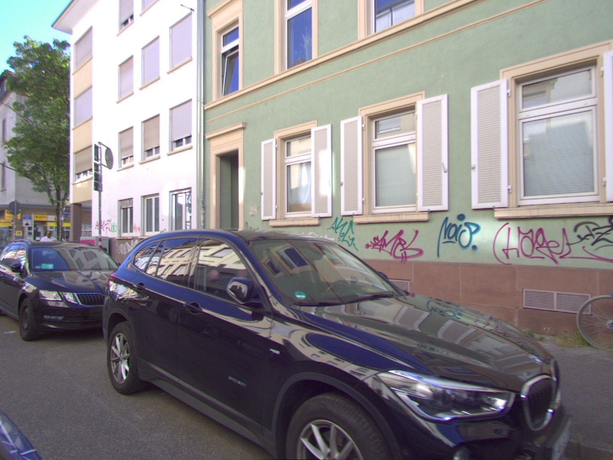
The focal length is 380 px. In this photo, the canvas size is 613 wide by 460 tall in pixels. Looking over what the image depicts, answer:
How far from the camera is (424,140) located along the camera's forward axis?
256 inches

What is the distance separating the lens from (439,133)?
6.38m

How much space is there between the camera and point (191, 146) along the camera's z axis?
11375 millimetres

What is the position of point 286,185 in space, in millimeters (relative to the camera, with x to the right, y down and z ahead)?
(-467, -1024, 9005)

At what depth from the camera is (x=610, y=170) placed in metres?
4.92

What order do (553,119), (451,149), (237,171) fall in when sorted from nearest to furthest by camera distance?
(553,119), (451,149), (237,171)

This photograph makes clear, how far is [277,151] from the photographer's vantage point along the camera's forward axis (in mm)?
8932

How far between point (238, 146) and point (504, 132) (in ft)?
20.9

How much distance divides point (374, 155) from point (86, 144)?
15269 millimetres

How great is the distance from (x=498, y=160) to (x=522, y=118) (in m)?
0.70

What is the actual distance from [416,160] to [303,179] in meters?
2.74

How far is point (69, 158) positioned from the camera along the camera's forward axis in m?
22.1

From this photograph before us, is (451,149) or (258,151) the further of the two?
(258,151)

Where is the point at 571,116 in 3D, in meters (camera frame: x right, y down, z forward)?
(3.74, -1.56, 5.45)

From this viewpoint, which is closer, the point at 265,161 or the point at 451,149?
the point at 451,149

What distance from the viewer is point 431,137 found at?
6445 mm

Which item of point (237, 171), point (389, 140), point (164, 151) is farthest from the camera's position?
point (164, 151)

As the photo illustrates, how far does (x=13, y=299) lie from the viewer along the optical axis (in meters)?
6.05

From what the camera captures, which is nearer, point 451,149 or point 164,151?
point 451,149

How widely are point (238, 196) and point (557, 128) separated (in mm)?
8258

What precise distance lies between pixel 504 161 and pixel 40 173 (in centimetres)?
2840

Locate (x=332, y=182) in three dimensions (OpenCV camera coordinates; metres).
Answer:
(0.54, -0.94, 7.85)

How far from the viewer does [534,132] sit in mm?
5726
